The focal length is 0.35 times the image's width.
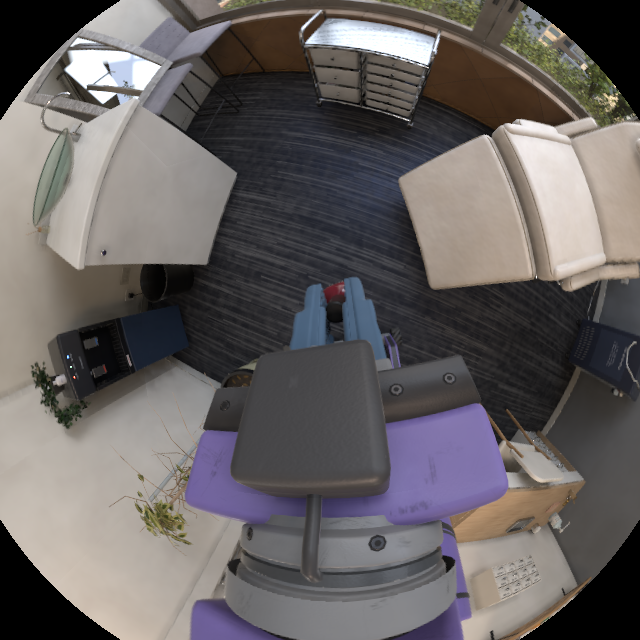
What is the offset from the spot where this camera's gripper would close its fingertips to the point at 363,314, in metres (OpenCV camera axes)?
(0.010, 0.013, -0.045)

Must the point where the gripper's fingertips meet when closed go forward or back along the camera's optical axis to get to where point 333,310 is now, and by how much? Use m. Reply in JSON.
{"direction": "back", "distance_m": 0.024}

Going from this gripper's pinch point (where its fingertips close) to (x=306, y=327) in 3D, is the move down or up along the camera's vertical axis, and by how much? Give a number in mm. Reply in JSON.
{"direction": "down", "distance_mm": 19}

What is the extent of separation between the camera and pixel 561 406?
1.045m

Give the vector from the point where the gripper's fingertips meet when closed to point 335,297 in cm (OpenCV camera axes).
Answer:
(-0.1, 0.0, -0.7)

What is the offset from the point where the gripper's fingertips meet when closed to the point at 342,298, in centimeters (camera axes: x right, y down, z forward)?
(0.3, 0.1, -0.8)

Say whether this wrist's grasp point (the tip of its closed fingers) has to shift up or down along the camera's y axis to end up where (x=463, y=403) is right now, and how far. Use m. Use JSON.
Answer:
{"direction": "down", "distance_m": 0.040}

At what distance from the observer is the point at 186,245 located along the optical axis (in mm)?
984

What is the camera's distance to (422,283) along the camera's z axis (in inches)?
45.02

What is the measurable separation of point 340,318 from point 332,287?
0.146ft

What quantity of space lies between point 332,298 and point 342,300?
0.011m

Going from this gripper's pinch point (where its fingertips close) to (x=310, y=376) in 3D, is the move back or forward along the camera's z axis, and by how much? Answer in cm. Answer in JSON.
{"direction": "back", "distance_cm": 10.7}

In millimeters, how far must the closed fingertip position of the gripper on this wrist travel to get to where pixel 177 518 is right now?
598

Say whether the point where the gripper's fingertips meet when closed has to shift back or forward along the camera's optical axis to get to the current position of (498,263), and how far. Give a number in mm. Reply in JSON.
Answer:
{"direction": "forward", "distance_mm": 497}

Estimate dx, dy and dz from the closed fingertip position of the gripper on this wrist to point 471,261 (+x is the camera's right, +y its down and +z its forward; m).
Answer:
(0.600, -0.221, 0.599)

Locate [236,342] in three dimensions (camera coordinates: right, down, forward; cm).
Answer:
(-53.1, 14.3, 137.4)

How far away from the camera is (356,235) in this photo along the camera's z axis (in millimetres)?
1149

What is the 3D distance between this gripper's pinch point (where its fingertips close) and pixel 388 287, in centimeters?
109.2

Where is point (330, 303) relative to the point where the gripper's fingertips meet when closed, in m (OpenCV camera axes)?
(-0.005, 0.006, -0.024)
